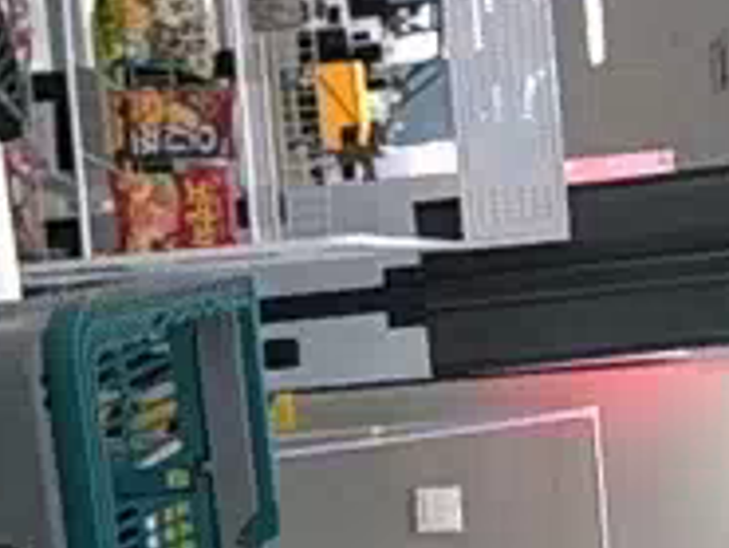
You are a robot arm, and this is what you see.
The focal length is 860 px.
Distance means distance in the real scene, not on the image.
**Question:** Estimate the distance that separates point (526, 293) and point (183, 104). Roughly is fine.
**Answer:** 2 feet

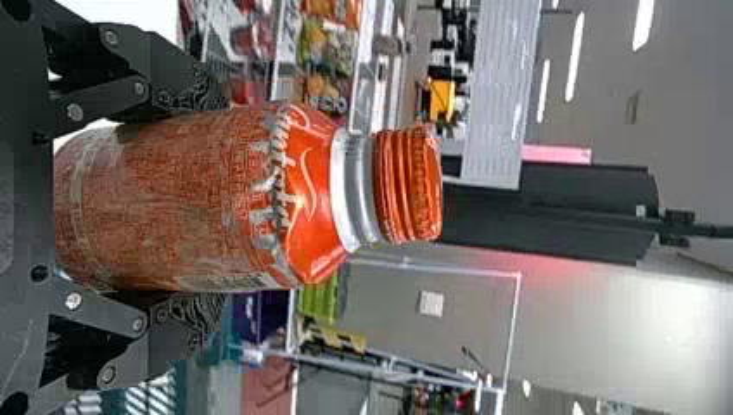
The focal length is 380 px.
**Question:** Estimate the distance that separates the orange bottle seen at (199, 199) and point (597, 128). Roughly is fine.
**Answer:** 16 feet

